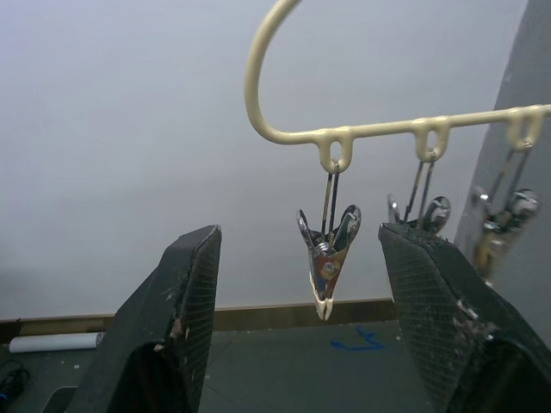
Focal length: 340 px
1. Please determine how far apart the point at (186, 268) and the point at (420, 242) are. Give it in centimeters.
Approx. 5.5 cm.
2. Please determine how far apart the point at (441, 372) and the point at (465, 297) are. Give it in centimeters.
Approx. 1.8 cm.
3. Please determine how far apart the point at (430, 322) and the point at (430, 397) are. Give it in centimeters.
Approx. 1.7 cm.
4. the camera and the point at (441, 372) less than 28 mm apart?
Nope.
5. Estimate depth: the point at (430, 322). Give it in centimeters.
Approx. 7.3 cm.
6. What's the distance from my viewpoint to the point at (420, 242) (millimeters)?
Approx. 82 mm.
